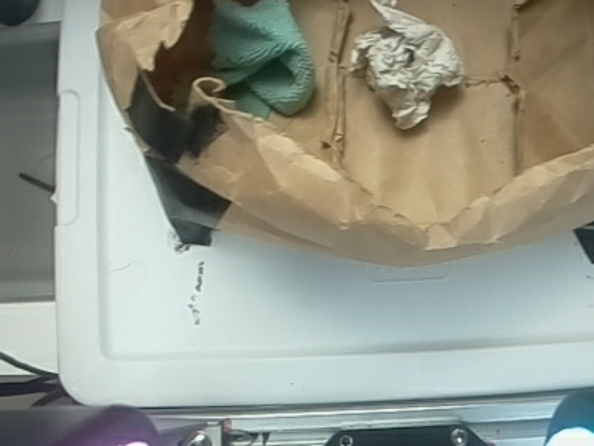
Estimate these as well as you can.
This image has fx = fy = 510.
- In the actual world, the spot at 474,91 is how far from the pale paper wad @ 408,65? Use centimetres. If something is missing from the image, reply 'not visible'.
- Roughly 4.8 cm.
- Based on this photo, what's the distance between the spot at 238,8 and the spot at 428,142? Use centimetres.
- Roughly 12.8 cm.
